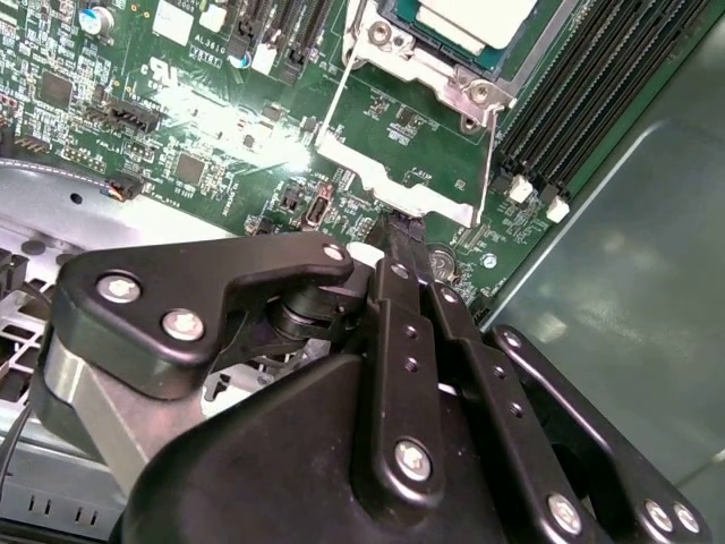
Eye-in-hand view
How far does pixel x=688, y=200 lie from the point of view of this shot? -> 155 mm
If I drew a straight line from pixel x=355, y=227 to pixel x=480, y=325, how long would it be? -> 87 mm
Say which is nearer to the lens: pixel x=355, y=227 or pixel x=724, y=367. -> pixel x=724, y=367
